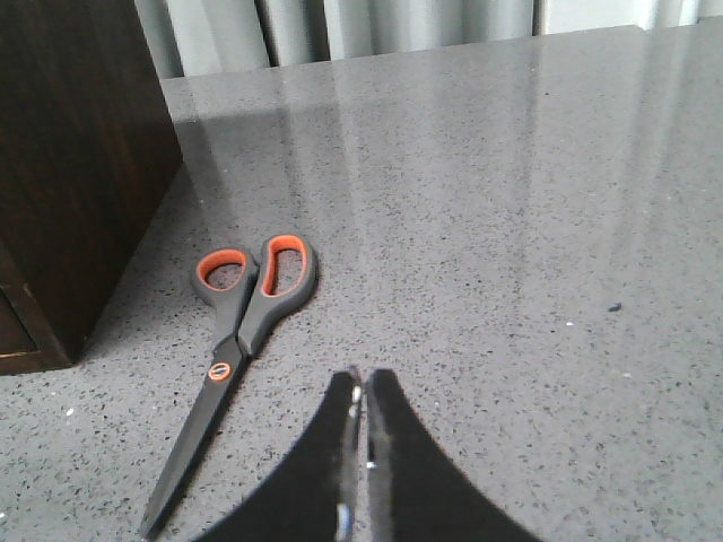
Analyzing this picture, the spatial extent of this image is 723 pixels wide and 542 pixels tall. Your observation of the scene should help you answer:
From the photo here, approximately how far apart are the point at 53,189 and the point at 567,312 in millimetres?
278

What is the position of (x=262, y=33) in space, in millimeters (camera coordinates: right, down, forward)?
(-129, -283, 697)

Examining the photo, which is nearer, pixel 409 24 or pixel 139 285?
pixel 139 285

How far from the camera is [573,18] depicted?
68.5 centimetres

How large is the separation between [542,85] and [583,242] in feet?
0.92

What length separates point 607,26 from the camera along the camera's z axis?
2.256 ft

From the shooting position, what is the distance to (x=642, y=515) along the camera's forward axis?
204mm

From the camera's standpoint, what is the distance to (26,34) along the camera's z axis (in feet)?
0.92

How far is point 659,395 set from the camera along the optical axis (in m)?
0.25

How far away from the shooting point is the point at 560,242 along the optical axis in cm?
34.6

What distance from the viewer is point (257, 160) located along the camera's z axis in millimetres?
492

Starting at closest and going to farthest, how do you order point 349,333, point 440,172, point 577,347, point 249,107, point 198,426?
point 198,426
point 577,347
point 349,333
point 440,172
point 249,107

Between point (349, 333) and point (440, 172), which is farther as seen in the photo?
point (440, 172)

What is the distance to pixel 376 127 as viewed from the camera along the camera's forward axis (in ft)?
1.73

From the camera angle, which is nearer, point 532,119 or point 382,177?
point 382,177

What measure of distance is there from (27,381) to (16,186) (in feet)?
0.34

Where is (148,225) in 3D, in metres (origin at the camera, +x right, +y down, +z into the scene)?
(-0.161, -0.025, 0.411)

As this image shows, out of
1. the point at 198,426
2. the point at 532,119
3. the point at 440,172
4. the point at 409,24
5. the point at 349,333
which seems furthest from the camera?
the point at 409,24

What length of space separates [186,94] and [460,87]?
320mm

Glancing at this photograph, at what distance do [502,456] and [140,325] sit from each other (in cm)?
21.2

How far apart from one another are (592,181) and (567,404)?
210 mm

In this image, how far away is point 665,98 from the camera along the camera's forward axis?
50.6cm

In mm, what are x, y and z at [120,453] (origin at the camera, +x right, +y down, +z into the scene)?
(-111, 88, 252)
